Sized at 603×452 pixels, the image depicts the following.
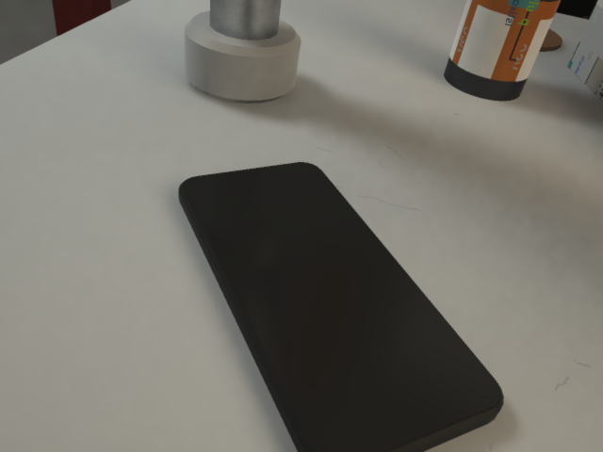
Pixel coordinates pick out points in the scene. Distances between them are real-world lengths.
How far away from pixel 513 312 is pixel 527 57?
0.223 m

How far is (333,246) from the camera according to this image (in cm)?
22.2

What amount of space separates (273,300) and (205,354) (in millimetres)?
30

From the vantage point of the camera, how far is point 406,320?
0.196m

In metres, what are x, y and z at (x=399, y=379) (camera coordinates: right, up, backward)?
(0.032, -0.050, -0.175)

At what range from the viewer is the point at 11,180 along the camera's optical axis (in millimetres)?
239

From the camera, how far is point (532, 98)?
399mm

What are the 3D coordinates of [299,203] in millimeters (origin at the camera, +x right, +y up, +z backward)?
(-1, 10, -242)

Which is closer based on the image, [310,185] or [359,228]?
[359,228]

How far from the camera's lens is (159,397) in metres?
0.167

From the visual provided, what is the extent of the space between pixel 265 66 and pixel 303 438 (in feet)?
0.726

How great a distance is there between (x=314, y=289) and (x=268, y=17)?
0.184 meters

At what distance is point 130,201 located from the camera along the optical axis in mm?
239

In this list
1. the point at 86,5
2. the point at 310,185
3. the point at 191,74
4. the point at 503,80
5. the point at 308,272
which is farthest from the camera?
the point at 86,5

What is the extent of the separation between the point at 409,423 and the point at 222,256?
9.1 centimetres

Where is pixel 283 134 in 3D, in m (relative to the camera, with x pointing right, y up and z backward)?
(-0.010, 0.052, -0.305)

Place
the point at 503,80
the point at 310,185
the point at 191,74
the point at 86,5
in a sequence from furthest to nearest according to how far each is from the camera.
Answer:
the point at 86,5 > the point at 503,80 > the point at 191,74 > the point at 310,185

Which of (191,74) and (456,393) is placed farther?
(191,74)

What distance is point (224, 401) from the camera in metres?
0.169

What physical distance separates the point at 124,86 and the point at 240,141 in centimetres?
8.8

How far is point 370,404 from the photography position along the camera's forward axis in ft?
0.545

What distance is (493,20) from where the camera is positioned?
0.355 meters

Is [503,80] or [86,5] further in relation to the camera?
[86,5]
